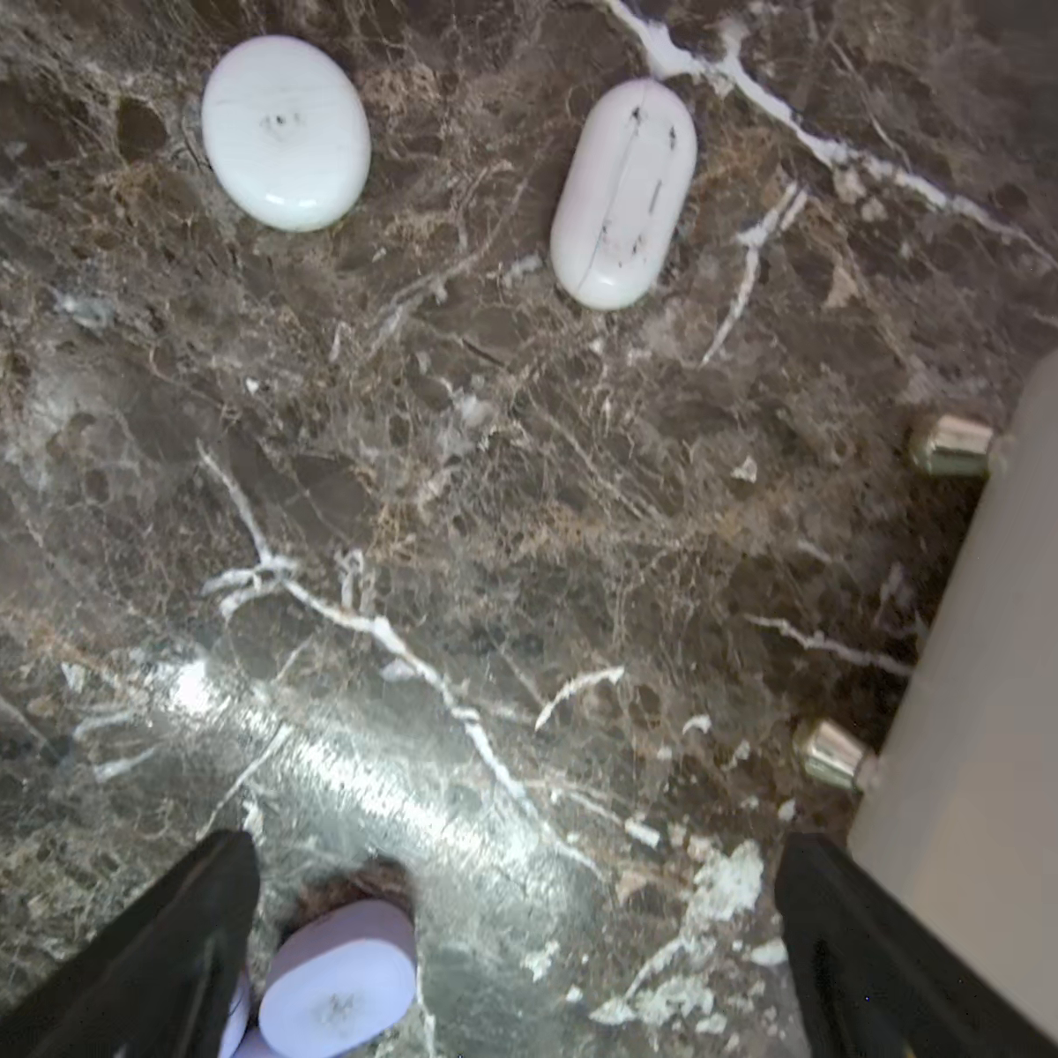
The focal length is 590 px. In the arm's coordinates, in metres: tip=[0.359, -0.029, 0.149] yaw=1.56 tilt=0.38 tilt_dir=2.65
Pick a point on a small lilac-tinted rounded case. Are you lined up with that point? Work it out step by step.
Small lilac-tinted rounded case: at (339, 979)
Going straight down, the gripper lands at: (451, 618)
Offset right in the picture ≈ -0.045 m
Offset up in the picture ≈ -0.119 m
Picture right, in the arm's axes = (cos(yaw), sin(yaw)) = (cos(1.56), sin(1.56)) = (0.011, 1.000)
Picture up, in the arm's axes = (-sin(yaw), cos(yaw)) = (-1.000, 0.011)
Move = offset right · picture right + offset up · picture up = -0.045 · (0.011, 1.000) + (-0.119) · (-1.000, 0.011) = (0.119, -0.046) m
Target = tip + move = (0.359, -0.029) + (0.119, -0.046) = (0.478, -0.075) m
Distance to move = √(0.119² + (-0.046)²) = 0.128 m
Lined up (within 0.02 m)? 0.128 ≥ 0.02, so no
